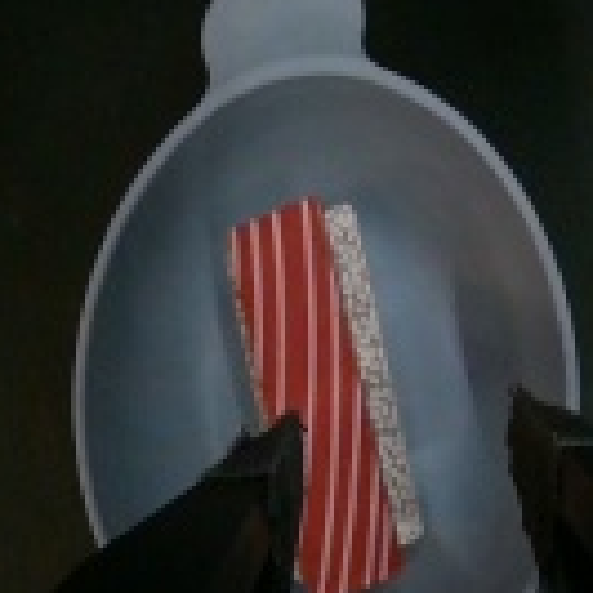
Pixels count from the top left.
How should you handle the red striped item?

Grip it gently by its sides.

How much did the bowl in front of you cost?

I can't tell from the photo what the bowl cost.

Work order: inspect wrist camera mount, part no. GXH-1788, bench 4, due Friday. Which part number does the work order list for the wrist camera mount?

The work order lists part number GXH-1788.

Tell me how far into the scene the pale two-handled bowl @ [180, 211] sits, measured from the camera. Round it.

That's 19 cm.

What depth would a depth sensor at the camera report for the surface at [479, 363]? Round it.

About 20 cm from the camera.

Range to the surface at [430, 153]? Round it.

18 cm.

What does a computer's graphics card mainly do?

Renders images for display.

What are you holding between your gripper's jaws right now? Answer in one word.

Nothing

